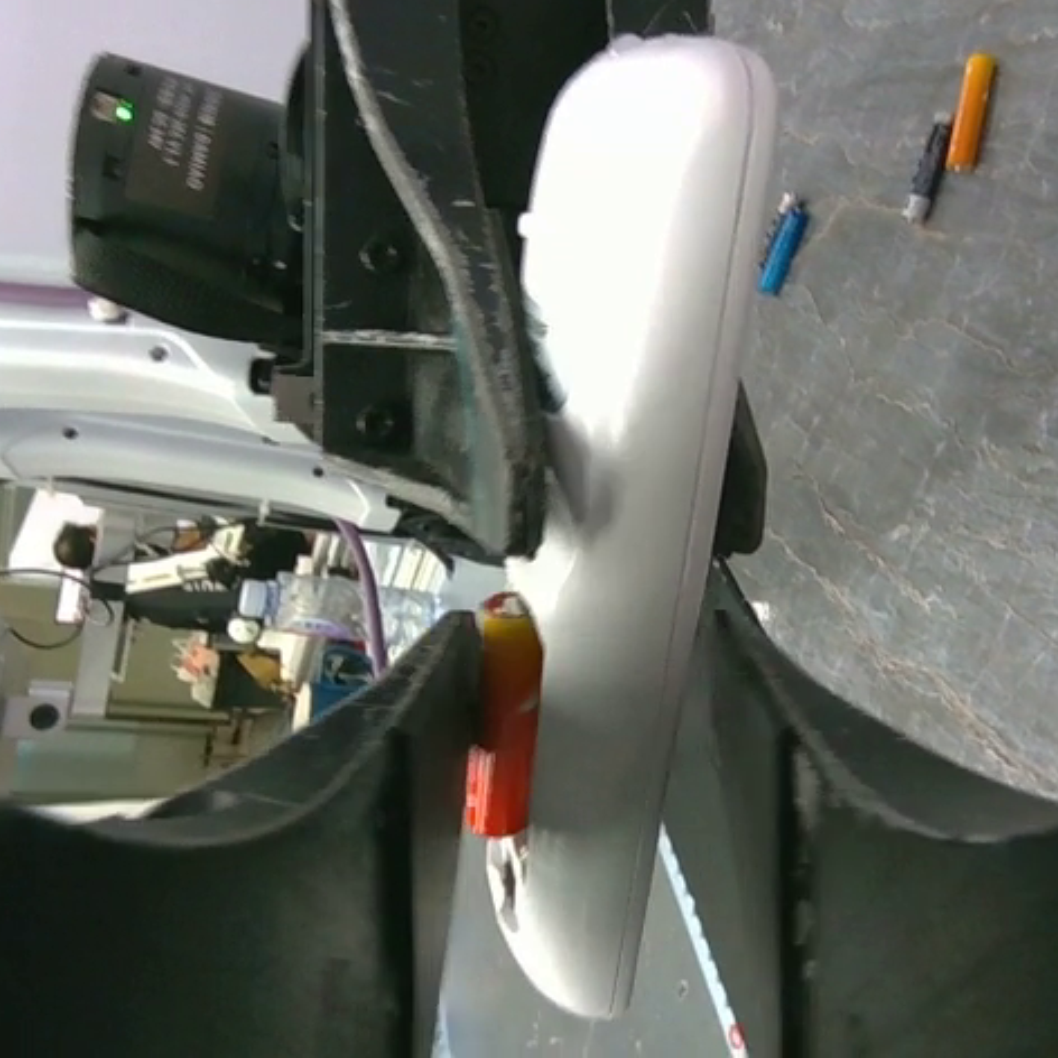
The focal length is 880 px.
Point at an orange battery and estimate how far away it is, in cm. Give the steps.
Pixel: (973, 108)
Opposite edges: (960, 170), (983, 54)
Apparent size = √((983 - 960)² + (170 - 54)²) = 118 px
Actual size ≈ 4.5 cm
Depth = focal length · actual size / apparent size = 880 · 4.5 / 118 = 33.6 cm
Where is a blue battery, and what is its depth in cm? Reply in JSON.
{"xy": [783, 249], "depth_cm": 43.4}
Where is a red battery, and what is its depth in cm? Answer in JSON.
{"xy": [500, 725], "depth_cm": 12.8}
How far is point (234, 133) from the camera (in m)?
0.217
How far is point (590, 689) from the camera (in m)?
0.112
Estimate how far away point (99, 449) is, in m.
0.402
